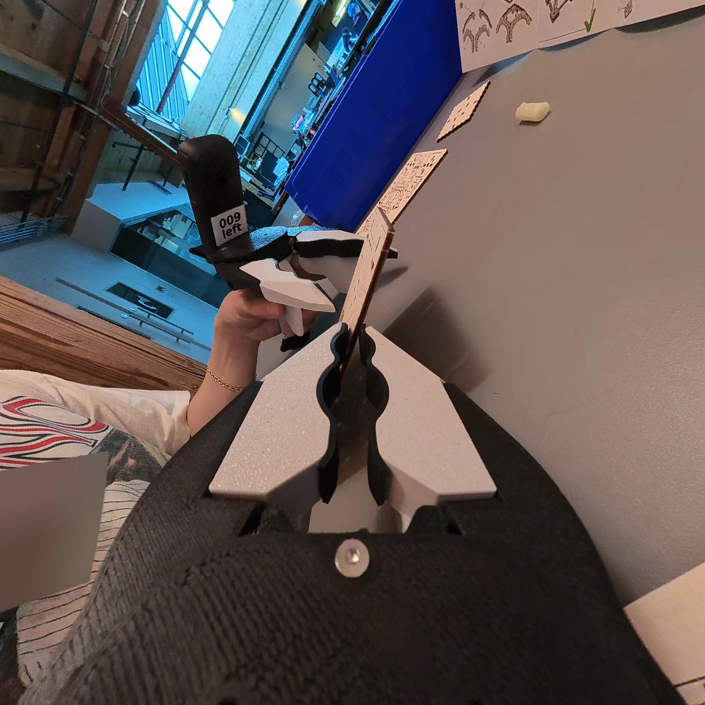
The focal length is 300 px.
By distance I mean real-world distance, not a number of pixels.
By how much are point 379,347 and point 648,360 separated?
0.087 m

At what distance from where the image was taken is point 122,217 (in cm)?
439.2

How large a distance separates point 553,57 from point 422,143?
0.531ft

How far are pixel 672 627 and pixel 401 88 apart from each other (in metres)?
0.479

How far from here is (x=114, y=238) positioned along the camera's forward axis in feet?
14.757

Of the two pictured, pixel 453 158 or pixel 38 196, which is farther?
pixel 38 196

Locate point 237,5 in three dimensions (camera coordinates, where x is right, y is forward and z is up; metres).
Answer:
(-1.816, 4.680, 5.493)

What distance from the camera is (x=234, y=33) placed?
484.3 centimetres

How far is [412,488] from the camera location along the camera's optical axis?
0.217 feet

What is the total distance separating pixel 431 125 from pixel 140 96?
20.281 feet

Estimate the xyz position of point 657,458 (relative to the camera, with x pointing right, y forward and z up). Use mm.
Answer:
(87, 84, -30)

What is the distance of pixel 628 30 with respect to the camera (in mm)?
175

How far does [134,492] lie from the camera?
0.298 meters

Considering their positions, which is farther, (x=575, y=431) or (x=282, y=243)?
(x=282, y=243)

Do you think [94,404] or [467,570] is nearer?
[467,570]

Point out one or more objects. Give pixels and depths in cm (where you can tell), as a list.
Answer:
- grey table (572,267): 13.2 cm
- pale laser-cut wooden sheet (368,267)

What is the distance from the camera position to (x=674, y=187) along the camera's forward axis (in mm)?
114

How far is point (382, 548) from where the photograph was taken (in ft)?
0.167
